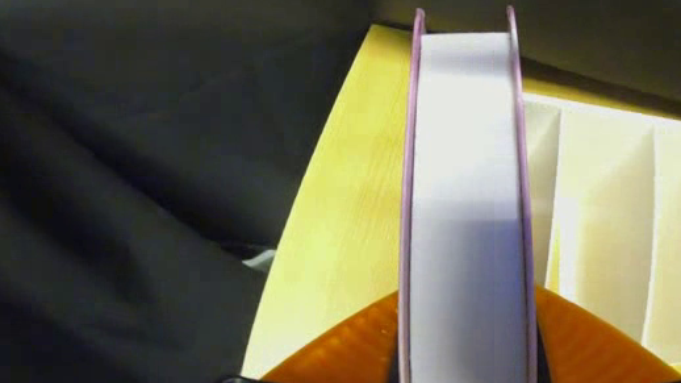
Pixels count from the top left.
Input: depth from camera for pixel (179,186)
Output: That's 22.7 in.
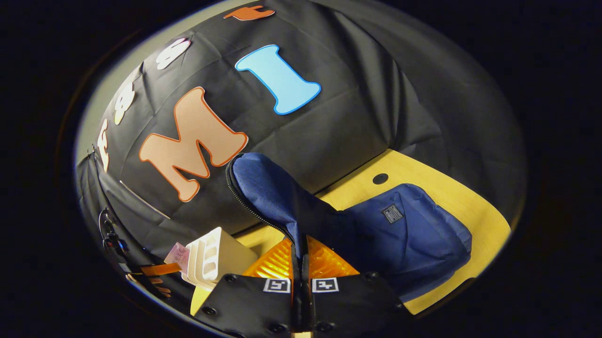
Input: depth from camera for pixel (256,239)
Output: That's 23.0 in.
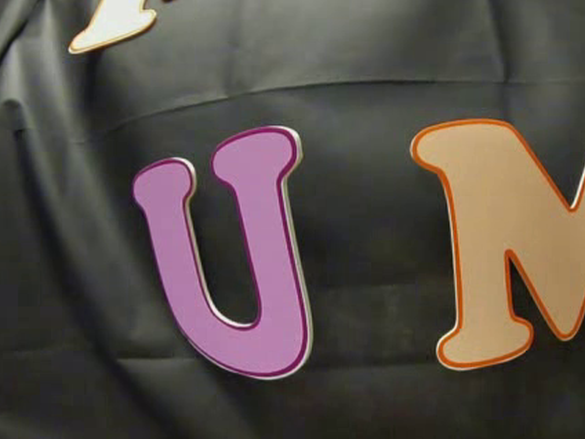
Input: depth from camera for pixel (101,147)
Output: That's 25.1 in.
